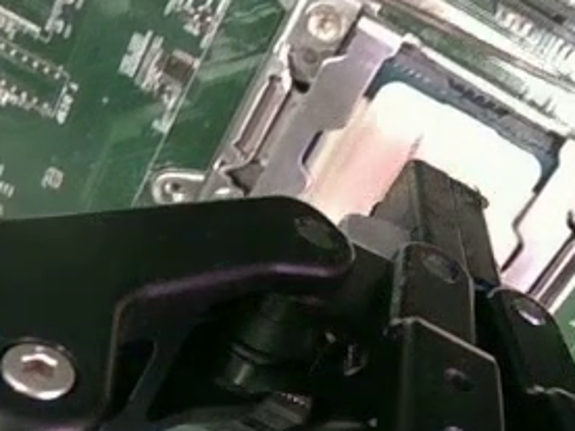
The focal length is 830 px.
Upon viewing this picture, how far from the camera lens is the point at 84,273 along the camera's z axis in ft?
0.281

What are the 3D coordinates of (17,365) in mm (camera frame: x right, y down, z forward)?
(-23, 13, 72)

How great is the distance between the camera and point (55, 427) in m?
0.068

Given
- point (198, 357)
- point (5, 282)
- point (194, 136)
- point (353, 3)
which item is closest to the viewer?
point (5, 282)

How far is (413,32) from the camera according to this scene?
16.7cm

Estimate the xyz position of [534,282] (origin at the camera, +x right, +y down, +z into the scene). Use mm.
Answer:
(56, 15, 182)

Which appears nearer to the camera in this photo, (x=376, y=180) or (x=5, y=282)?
(x=5, y=282)

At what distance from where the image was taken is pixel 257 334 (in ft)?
0.348

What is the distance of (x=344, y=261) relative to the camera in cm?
11.3

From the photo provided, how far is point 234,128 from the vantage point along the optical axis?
179 mm

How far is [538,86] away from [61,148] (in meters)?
0.106

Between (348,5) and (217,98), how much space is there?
1.42 inches

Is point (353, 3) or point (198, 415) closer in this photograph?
point (198, 415)

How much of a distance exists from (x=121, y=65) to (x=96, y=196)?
3.2 cm

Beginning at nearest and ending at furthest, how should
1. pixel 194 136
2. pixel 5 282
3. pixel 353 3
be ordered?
pixel 5 282
pixel 353 3
pixel 194 136

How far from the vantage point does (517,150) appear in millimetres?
169

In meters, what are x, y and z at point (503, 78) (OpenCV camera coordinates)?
(0.045, -0.028, 0.168)

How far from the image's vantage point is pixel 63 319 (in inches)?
3.10

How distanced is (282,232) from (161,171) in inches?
3.41

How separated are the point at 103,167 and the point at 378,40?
0.230 feet

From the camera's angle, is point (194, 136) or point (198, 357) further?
point (194, 136)

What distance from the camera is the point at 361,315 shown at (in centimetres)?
11.2

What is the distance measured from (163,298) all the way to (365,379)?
0.087 feet
